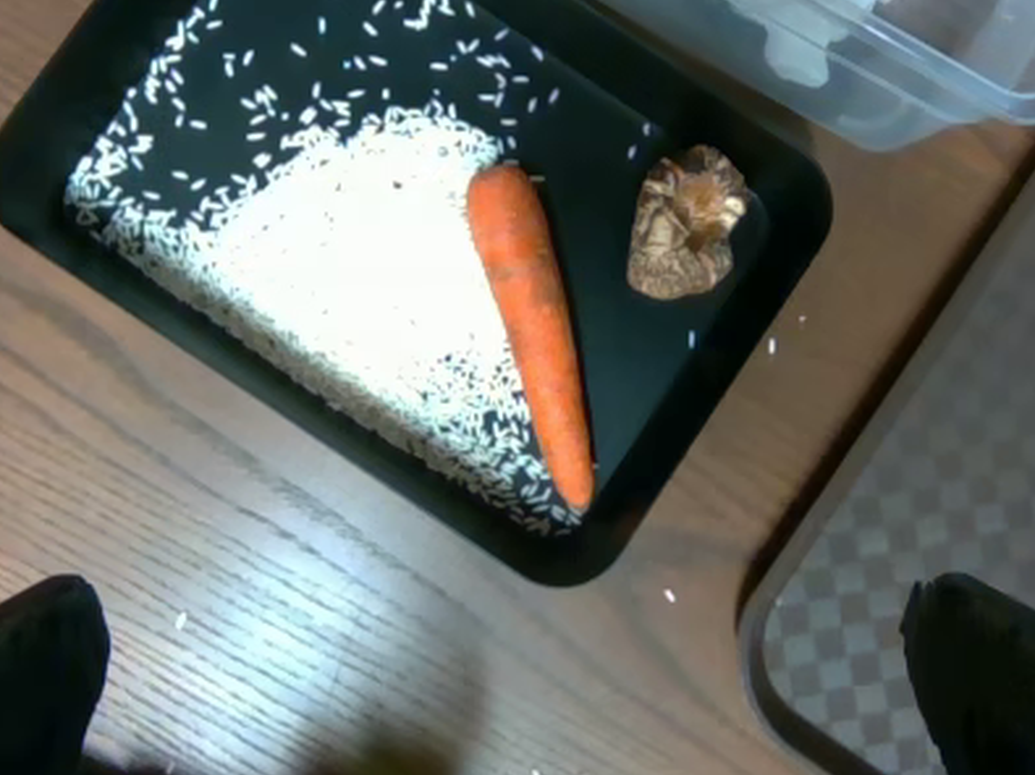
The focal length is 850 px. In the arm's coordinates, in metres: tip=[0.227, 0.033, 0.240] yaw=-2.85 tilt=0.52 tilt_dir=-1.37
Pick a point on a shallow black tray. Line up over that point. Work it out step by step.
Shallow black tray: pixel (658, 373)
Where the gripper would land: (474, 442)
Gap right in the picture ≈ 0.074 m
Gap up in the picture ≈ 0.029 m
Picture right, in the arm's axes = (cos(yaw), sin(yaw)) = (cos(-2.85), sin(-2.85)) = (-0.958, -0.287)
Picture up, in the arm's axes = (-sin(yaw), cos(yaw)) = (0.287, -0.958)
Move = gap right * picture right + gap up * picture up = 0.074 * (-0.958, -0.287) + 0.029 * (0.287, -0.958) = (-0.063, -0.049) m
New position = tip + move = (0.227, 0.033) + (-0.063, -0.049) = (0.164, -0.016) m
Length of the move = sqrt((-0.063)^2 + (-0.049)^2) = 0.080 m
Lined up before moving (within 0.02 m)? 0.080 >= 0.02, so no
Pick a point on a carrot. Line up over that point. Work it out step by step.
Carrot: pixel (501, 205)
Where the gripper would land: (474, 442)
Gap right in the picture ≈ 0.009 m
Gap up in the picture ≈ 0.092 m
Picture right, in the arm's axes = (cos(yaw), sin(yaw)) = (cos(-2.85), sin(-2.85)) = (-0.958, -0.287)
Picture up, in the arm's axes = (-sin(yaw), cos(yaw)) = (0.287, -0.958)
Move = gap right * picture right + gap up * picture up = 0.009 * (-0.958, -0.287) + 0.092 * (0.287, -0.958) = (0.018, -0.091) m
New position = tip + move = (0.227, 0.033) + (0.018, -0.091) = (0.245, -0.058) m
Length of the move = sqrt(0.018^2 + (-0.091)^2) = 0.093 m
Lined up before moving (within 0.02 m)? 0.093 >= 0.02, so no
